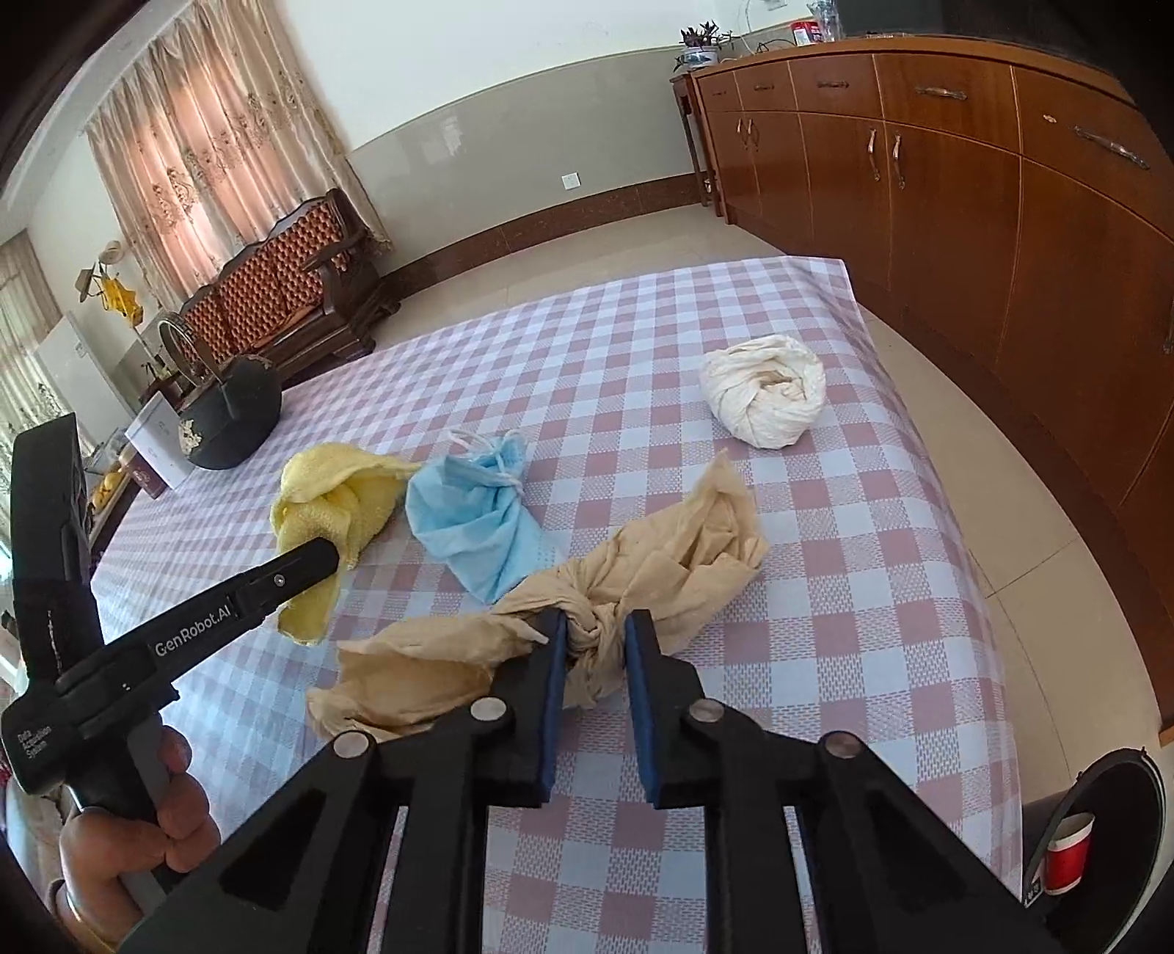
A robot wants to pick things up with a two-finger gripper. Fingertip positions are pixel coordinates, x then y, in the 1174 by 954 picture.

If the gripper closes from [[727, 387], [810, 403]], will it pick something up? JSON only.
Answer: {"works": false, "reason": "too_narrow"}

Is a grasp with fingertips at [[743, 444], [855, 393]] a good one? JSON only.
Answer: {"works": false, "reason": "slips"}

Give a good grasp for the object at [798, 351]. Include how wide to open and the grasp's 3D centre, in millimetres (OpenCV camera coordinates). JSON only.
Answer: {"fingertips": [[686, 412], [831, 387]], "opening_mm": 68, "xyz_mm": [74, -46, 184]}

